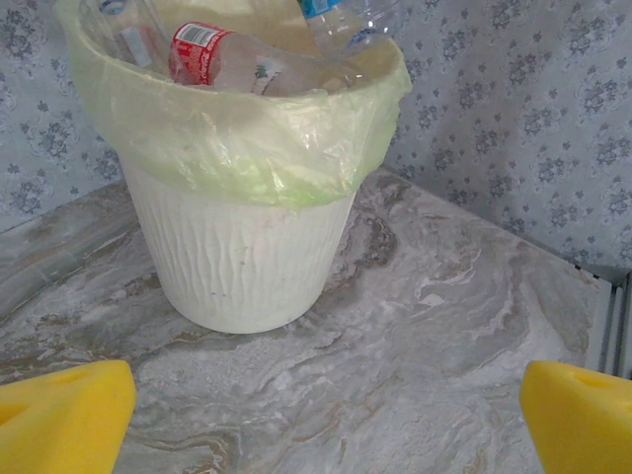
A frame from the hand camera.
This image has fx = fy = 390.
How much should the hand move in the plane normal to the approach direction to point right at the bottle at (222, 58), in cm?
8.4 left, then 6.8 up

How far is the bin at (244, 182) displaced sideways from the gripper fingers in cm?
5.4 left

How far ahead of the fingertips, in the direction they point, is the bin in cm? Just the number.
17.9

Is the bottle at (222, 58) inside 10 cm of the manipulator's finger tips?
No

